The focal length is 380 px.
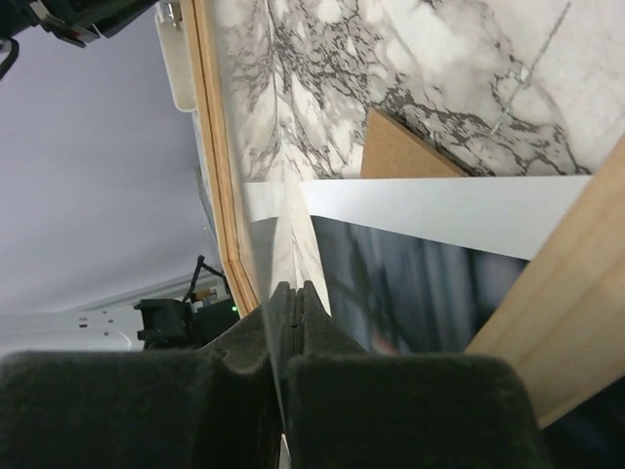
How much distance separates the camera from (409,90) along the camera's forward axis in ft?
0.343

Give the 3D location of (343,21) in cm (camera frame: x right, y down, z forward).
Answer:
(0.9, -7.1, 12.6)

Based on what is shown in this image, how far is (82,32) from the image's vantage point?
25.9cm

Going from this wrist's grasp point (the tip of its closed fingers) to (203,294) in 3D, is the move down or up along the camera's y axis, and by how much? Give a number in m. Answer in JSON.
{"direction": "down", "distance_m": 0.066}

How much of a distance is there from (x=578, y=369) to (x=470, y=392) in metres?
0.049

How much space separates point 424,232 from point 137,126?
60.5 centimetres

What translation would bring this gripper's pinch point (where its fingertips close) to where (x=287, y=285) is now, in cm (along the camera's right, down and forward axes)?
(-0.4, -0.3, -1.5)

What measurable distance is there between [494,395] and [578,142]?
0.181 feet

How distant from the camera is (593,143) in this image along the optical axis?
6.4 cm

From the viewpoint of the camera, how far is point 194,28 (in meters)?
0.290

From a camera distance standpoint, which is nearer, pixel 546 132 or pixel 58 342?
pixel 546 132

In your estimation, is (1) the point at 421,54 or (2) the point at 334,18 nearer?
(1) the point at 421,54

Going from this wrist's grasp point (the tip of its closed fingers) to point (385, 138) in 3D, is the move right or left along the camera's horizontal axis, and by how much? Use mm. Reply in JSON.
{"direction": "right", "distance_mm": 26}

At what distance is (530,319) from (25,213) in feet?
2.477

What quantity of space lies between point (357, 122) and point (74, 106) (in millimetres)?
557

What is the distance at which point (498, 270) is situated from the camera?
0.276 ft

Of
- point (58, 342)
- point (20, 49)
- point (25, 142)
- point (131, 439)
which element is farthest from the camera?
point (25, 142)

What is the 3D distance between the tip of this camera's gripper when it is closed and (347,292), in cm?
2.9

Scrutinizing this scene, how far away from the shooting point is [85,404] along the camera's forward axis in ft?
0.103

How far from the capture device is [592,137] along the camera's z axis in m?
0.064

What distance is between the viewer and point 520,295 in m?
0.075

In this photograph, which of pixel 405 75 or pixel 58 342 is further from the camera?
pixel 58 342

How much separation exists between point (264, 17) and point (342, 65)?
3.28 inches

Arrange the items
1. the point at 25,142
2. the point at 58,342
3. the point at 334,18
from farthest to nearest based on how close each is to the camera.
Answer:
1. the point at 25,142
2. the point at 58,342
3. the point at 334,18

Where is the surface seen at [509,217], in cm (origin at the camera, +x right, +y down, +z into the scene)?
(4.0, -0.4, 7.8)

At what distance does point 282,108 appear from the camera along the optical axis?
200mm

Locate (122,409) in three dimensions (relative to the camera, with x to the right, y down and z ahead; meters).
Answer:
(-0.016, 0.014, 0.031)
